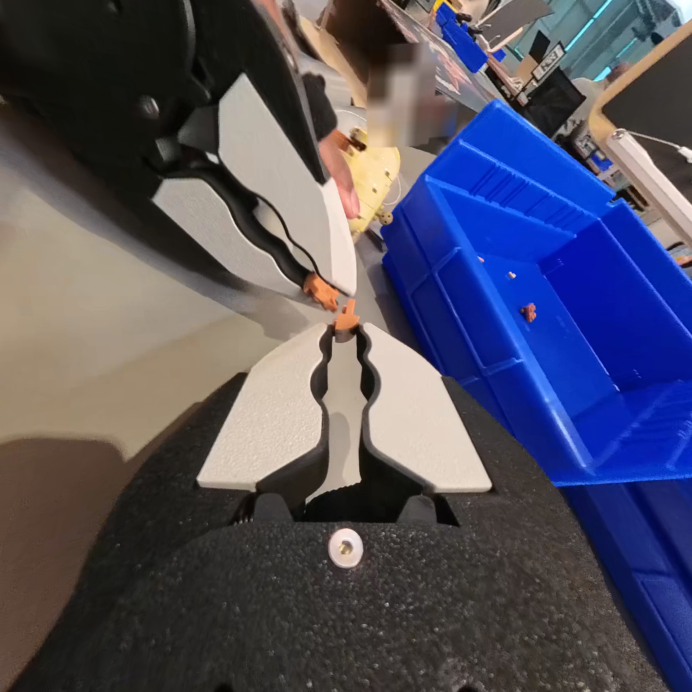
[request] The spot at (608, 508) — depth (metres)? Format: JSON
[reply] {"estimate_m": 0.211}
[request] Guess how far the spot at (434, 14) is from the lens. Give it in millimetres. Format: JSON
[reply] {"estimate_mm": 1682}
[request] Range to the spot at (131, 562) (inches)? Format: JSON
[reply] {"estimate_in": 2.0}
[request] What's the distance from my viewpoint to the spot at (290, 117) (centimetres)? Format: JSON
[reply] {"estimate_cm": 9.9}
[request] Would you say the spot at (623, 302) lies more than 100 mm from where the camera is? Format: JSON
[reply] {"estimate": true}
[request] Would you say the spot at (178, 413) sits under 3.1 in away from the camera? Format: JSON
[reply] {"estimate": false}
